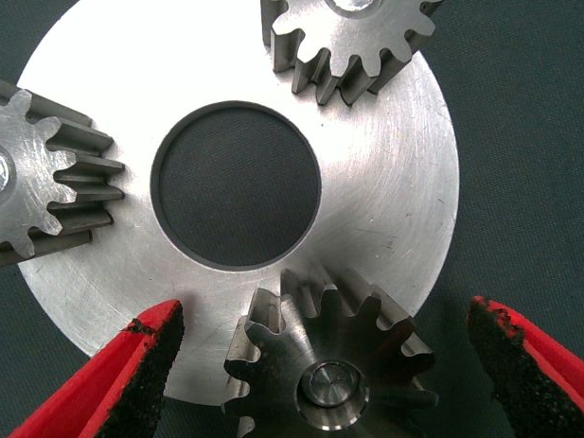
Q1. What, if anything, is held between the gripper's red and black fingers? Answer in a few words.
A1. Nothing, the fingers are open

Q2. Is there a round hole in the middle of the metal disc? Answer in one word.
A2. Yes

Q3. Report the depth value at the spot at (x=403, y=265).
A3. Roughly 11.4cm

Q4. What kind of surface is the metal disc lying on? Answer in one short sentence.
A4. It is lying on a dark, cloth-like surface.

